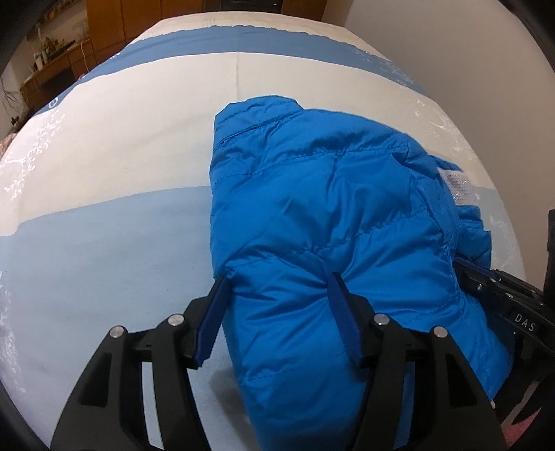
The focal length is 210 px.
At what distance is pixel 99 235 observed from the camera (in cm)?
14.2

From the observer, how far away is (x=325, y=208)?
12.1cm

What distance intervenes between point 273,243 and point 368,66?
0.599 metres

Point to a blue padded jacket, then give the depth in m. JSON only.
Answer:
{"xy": [329, 215], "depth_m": 0.120}

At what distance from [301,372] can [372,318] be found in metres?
0.044

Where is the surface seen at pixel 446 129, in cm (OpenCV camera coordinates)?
(42.7, -25.4, 36.4)

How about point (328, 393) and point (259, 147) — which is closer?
point (328, 393)

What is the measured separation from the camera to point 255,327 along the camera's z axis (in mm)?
101

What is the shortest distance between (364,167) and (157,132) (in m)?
0.218

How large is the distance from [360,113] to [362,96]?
7.5 cm

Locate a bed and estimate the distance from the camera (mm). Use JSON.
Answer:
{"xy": [121, 156], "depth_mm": 177}

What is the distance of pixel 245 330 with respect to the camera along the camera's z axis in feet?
0.330

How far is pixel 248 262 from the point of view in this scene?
114 millimetres

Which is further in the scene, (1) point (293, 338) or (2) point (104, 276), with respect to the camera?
(2) point (104, 276)

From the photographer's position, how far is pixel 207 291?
0.473ft

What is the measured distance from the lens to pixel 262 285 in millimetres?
109

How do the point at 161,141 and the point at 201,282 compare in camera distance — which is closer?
the point at 201,282

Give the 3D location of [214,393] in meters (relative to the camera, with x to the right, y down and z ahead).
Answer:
(-0.044, 0.116, 0.113)

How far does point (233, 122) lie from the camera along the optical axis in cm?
16.2
